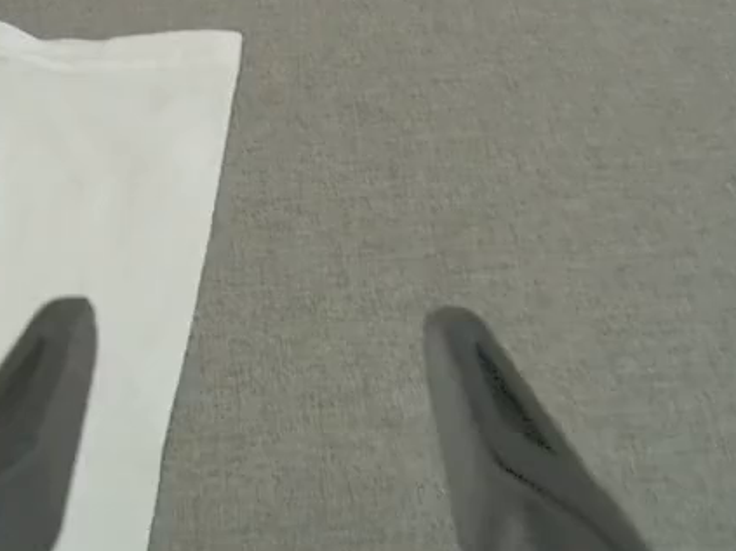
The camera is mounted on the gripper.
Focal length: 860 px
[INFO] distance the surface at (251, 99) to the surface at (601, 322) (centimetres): 12.9
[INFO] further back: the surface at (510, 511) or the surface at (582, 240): surface at (582, 240)
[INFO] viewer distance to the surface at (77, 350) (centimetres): 9.7
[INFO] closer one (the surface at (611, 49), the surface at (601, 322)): surface at (601, 322)
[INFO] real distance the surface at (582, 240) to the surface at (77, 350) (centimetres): 18.6
